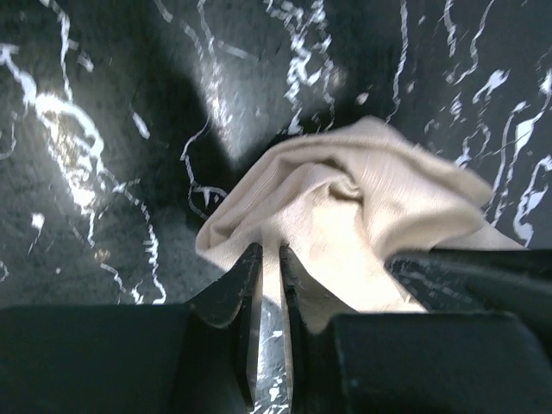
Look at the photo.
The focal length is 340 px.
Which is closer to the camera if you compare point (484, 116) and point (379, 169)?
A: point (484, 116)
B: point (379, 169)
B: point (379, 169)
Which is closer to the camera if you compare point (130, 297) and point (177, 47)?
A: point (130, 297)
B: point (177, 47)
B: point (177, 47)
How far does point (339, 206) lie from the point of view of this shot?
A: 0.160 m
B: 0.243 m
C: 0.371 m
A: 0.160 m
Tell me how far into the scene point (148, 298) sits, measured from the camera.
A: 0.174 m
B: 0.285 m
A: 0.174 m
how far away is point (397, 55) from the camera in this shot
A: 0.041 m
B: 0.081 m
C: 0.310 m
D: 0.158 m
D: 0.158 m
